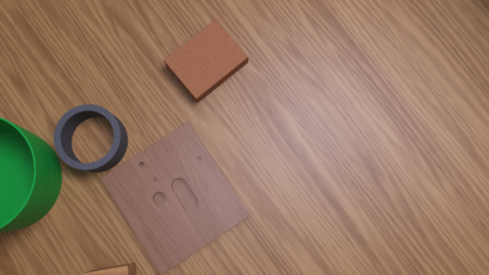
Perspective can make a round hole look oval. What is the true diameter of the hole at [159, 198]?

approx. 2.0 cm

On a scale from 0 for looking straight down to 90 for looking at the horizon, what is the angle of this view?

approx. 9 degrees

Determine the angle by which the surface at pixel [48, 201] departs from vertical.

approx. 3 degrees

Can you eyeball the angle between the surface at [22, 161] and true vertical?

approx. 90 degrees

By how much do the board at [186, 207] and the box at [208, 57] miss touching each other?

approx. 3.2 cm

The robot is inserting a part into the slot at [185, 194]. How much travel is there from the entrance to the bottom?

approx. 0.8 cm

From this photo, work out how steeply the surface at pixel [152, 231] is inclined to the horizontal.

approx. 0 degrees

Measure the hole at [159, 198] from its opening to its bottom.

approx. 0.8 cm

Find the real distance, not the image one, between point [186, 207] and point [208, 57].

approx. 22.6 cm

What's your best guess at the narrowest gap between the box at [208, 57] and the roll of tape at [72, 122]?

approx. 10.8 cm

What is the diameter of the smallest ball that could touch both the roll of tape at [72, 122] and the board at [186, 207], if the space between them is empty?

approx. 0.5 cm

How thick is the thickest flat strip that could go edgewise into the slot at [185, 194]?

approx. 2.4 cm

